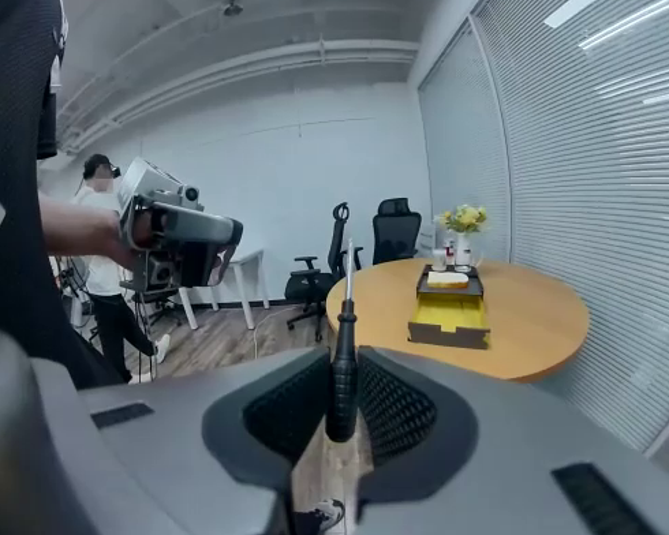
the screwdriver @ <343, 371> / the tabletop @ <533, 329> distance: 2.0 feet
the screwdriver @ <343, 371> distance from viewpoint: 0.4 feet
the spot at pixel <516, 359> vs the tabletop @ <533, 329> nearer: the spot at pixel <516, 359>
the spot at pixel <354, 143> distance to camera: 6.7 feet
